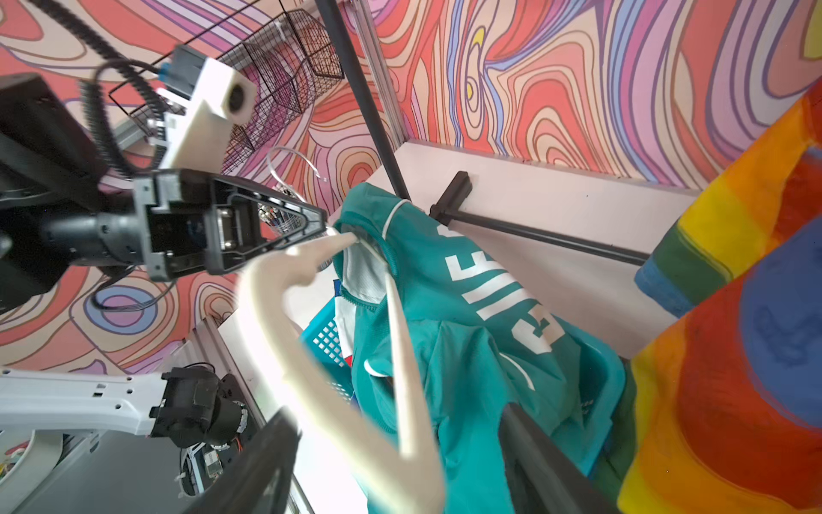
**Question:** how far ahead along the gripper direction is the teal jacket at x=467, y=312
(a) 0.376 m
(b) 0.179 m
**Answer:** (b) 0.179 m

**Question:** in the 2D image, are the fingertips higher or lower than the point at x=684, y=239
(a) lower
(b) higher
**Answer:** (a) lower

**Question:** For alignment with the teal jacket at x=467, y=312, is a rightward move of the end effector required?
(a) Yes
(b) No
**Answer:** (a) Yes

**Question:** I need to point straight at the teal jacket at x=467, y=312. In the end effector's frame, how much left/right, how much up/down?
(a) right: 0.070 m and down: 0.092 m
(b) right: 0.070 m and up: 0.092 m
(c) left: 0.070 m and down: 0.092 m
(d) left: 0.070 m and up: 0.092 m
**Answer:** (a) right: 0.070 m and down: 0.092 m

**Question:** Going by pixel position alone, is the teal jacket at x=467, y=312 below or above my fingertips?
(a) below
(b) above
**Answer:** (b) above

